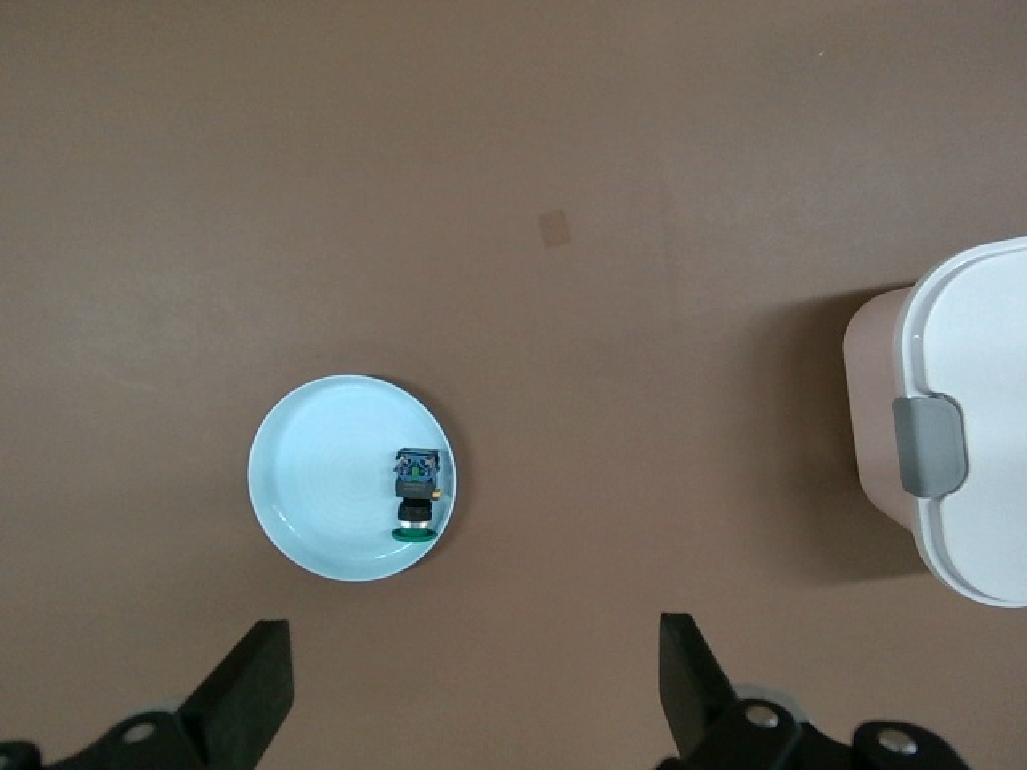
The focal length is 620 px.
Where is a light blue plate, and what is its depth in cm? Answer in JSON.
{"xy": [323, 453], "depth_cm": 56.1}
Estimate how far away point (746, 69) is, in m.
0.520
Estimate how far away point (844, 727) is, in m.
0.566
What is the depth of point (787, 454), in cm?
54.7
